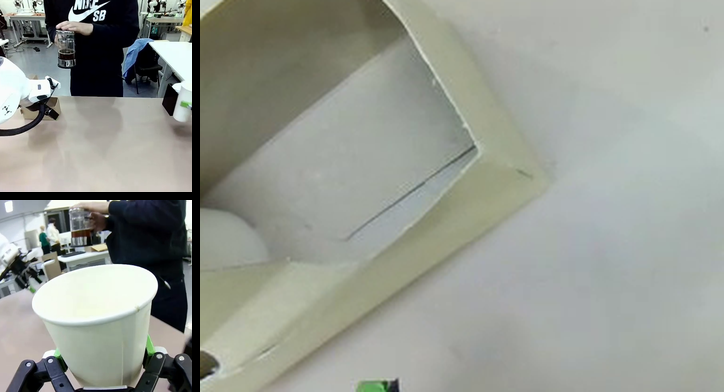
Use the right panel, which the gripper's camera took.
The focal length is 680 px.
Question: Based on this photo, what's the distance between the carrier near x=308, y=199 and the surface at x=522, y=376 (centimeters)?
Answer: It comes to 11.2 centimeters.

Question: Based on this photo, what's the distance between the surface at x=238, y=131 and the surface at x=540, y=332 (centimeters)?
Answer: It comes to 14.0 centimeters.

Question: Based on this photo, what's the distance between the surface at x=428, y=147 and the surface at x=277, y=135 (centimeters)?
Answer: It comes to 7.0 centimeters.

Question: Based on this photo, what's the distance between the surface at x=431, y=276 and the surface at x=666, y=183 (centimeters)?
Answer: It comes to 9.4 centimeters.

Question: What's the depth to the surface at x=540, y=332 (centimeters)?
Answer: I'd say 24.2 centimeters.

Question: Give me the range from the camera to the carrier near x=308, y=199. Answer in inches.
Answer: I'd say 10.9 inches.

